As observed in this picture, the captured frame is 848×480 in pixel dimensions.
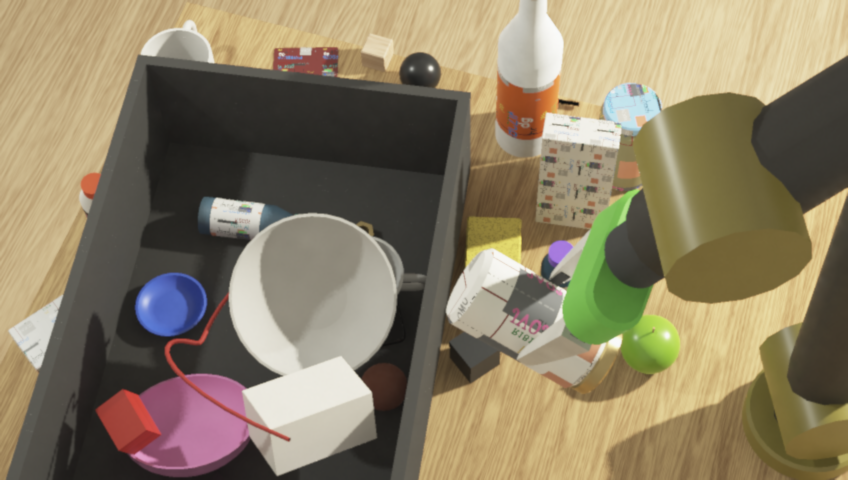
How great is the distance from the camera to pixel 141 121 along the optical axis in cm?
179.5

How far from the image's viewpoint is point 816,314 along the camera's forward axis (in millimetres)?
1459

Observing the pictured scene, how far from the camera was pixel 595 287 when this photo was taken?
4.003 feet

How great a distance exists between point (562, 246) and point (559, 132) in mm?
130

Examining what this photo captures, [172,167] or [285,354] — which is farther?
[172,167]

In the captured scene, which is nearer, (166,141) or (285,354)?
(285,354)

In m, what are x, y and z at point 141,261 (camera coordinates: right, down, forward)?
(-0.346, 0.026, 1.843)

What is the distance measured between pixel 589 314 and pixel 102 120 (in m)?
1.792

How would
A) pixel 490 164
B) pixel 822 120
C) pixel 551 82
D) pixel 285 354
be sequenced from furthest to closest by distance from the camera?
pixel 490 164
pixel 551 82
pixel 285 354
pixel 822 120

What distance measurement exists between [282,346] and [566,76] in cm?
132.4

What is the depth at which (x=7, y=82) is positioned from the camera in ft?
9.438

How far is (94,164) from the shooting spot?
2.778 metres

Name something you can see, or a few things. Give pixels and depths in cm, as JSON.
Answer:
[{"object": "bowl", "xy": [312, 294], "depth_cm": 169.1}, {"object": "ball", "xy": [420, 70], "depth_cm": 191.8}]

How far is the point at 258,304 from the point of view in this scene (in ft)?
5.507

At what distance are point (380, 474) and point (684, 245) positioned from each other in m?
0.717

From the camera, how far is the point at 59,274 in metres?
1.840

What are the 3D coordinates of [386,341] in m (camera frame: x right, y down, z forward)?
(-0.044, 0.119, 1.772)

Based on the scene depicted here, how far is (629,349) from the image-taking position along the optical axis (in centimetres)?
171.9
